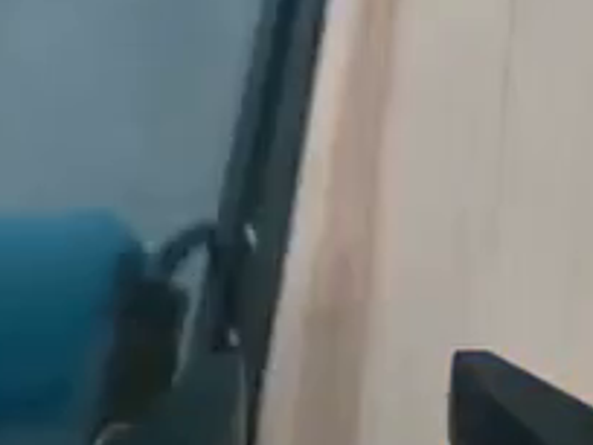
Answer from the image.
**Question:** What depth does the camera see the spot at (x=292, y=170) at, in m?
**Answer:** 0.243 meters

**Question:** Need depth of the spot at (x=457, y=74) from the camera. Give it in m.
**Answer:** 0.240 meters

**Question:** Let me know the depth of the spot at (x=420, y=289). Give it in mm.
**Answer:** 211 millimeters

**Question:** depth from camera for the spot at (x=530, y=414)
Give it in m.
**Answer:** 0.087 meters

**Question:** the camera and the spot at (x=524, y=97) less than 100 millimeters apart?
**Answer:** Nope

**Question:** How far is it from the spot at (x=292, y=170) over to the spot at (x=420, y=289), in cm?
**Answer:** 5.1 centimeters

